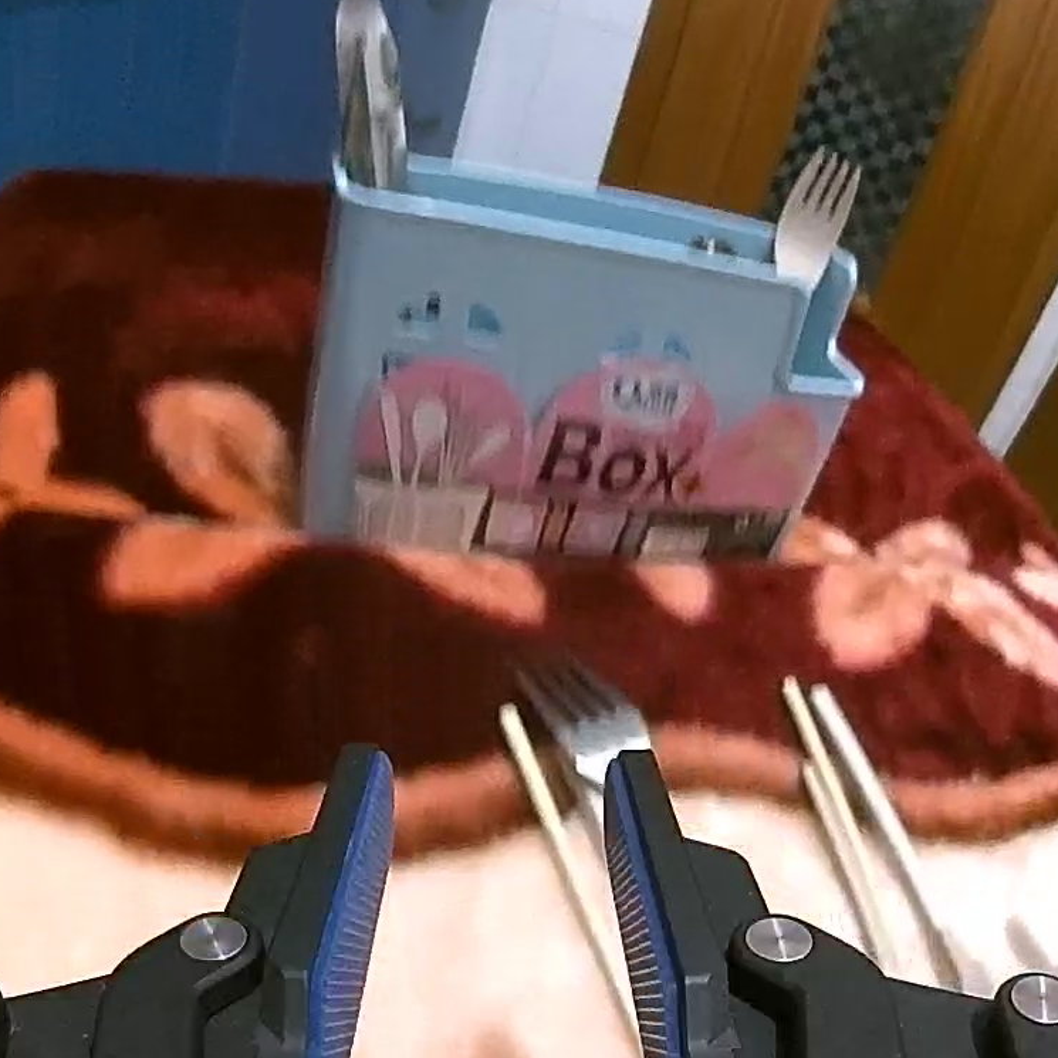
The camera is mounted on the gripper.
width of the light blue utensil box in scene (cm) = 12.9
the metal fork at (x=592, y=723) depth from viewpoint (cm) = 22.8
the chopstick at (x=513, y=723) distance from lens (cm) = 23.0
